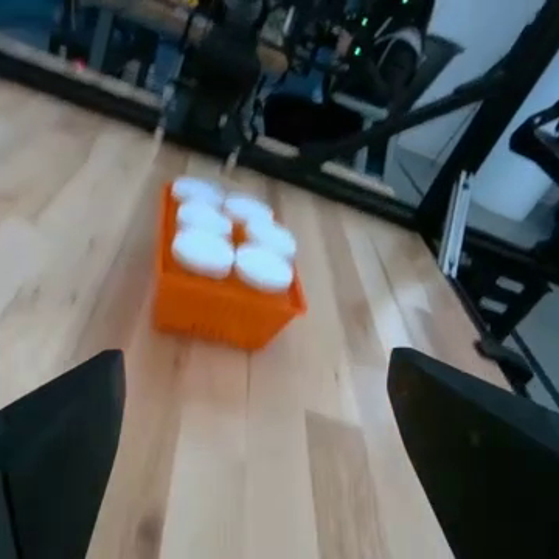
Compared with the fingertips, the basket near column 225, row 312 sits off to the side by 0.4 cm left.
For the fingertips to be even with the basket near column 225, row 312, the arm must advance 23.3 cm.
